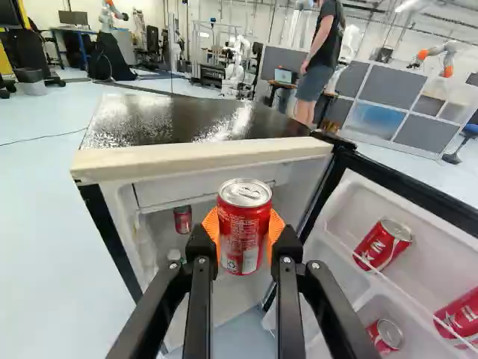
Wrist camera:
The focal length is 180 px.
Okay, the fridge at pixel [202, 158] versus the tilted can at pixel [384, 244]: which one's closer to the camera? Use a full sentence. In the comparison between the fridge at pixel [202, 158] and the tilted can at pixel [384, 244], the closer to the camera is the fridge.
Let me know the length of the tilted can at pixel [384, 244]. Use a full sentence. Measured end to end, the tilted can at pixel [384, 244] is approximately 10.7 centimetres.
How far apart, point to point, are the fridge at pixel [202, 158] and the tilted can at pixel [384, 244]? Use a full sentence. A straight line from the fridge at pixel [202, 158] to the tilted can at pixel [384, 244] would be 33.7 centimetres long.
